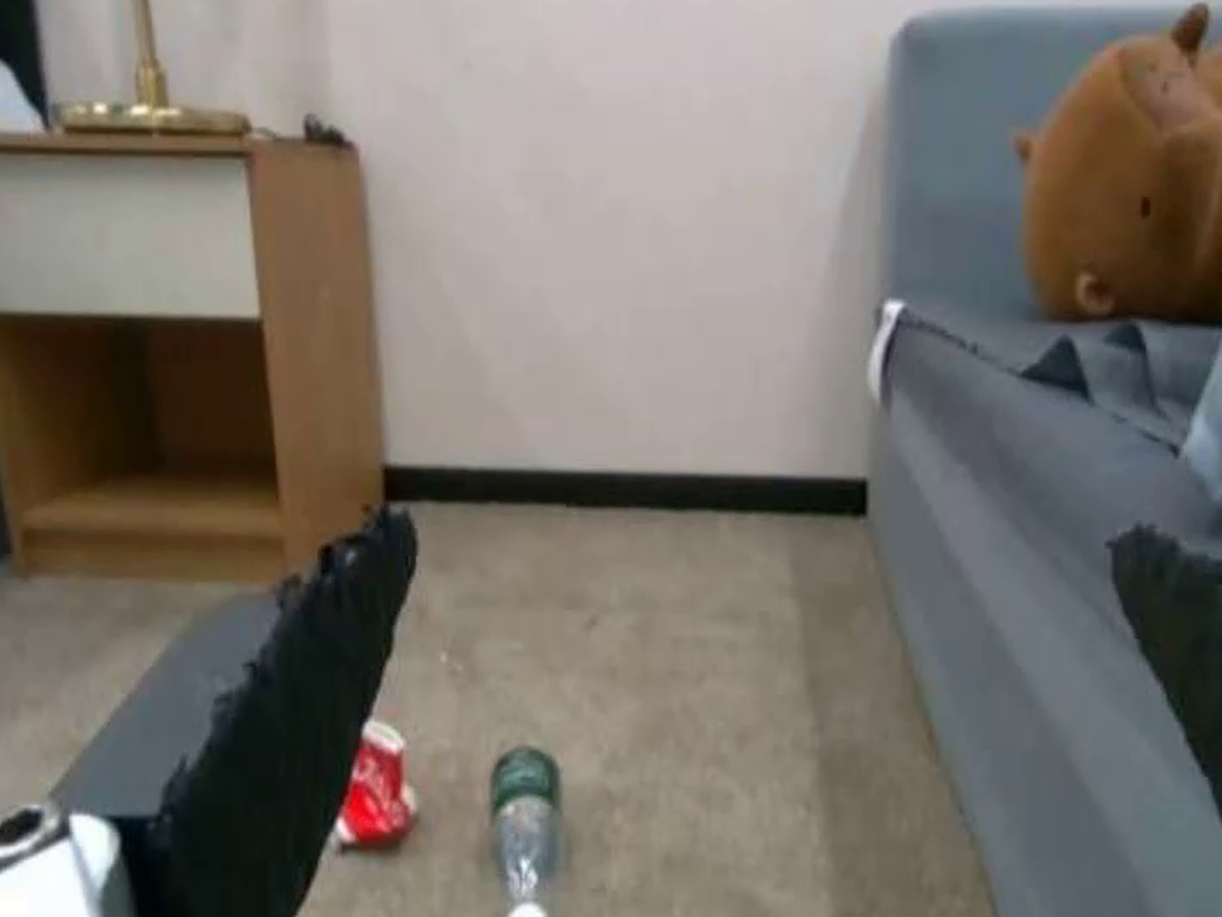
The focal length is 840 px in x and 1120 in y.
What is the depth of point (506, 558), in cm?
123.7
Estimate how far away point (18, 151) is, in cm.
102.0
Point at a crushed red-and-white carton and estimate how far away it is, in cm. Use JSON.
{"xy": [377, 815], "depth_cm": 69.7}
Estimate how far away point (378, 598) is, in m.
0.11
